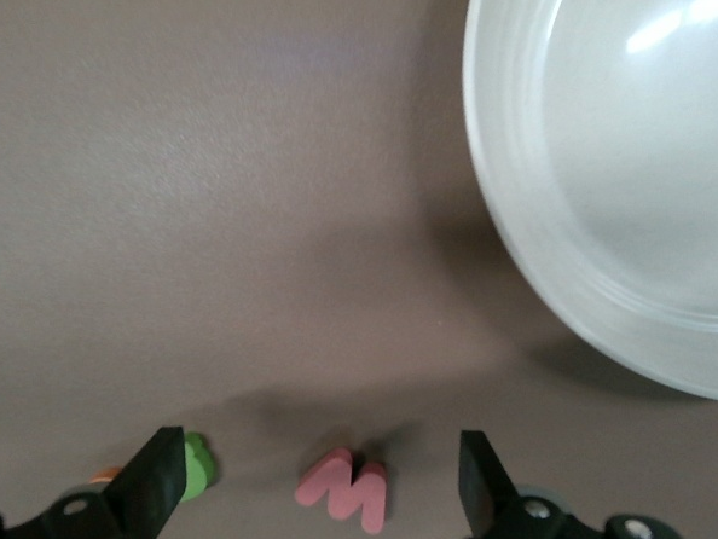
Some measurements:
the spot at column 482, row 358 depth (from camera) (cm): 17
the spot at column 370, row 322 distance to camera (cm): 17
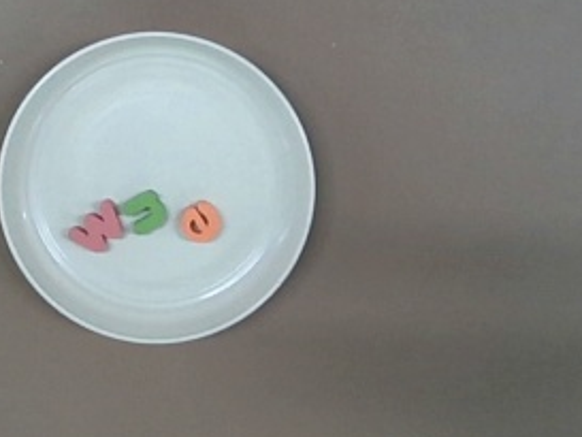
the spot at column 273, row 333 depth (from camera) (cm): 56
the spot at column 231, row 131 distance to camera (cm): 52
